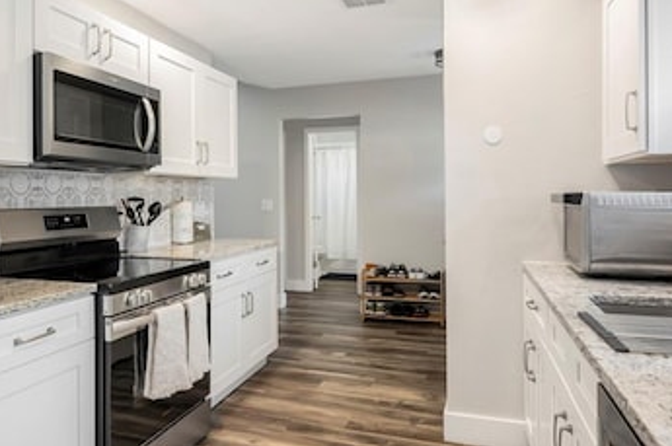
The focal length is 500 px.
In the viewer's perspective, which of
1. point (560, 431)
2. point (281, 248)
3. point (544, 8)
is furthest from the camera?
point (281, 248)

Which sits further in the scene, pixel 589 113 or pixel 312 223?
pixel 312 223

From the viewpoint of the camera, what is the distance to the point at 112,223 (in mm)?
2790

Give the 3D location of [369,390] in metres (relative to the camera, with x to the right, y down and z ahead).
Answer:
(0.19, 1.05, 3.34)

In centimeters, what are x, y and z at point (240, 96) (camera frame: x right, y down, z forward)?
(-115, -151, 565)

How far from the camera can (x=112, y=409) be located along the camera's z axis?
6.43 feet

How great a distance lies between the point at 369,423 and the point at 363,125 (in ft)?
10.9

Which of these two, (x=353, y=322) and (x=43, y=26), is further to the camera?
(x=353, y=322)

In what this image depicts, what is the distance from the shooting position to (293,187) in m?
6.37

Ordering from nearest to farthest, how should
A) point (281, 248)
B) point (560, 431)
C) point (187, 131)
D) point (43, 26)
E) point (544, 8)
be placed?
point (560, 431), point (43, 26), point (544, 8), point (187, 131), point (281, 248)

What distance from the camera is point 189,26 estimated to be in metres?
3.34

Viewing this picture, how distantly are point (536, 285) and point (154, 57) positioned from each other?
2.34 metres

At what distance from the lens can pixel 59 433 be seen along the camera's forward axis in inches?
70.4

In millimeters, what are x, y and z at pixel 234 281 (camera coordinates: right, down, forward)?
(-660, 356, 3145)

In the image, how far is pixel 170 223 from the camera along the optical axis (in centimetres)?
345

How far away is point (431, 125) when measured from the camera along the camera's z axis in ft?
17.2

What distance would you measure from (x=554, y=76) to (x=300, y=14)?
1646 millimetres

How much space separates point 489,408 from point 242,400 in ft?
4.69

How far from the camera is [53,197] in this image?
2.49m

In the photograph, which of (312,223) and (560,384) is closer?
(560,384)

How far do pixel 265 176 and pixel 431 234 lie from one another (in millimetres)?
2008

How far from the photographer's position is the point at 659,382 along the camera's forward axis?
3.27 feet

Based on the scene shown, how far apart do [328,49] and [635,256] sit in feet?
9.51
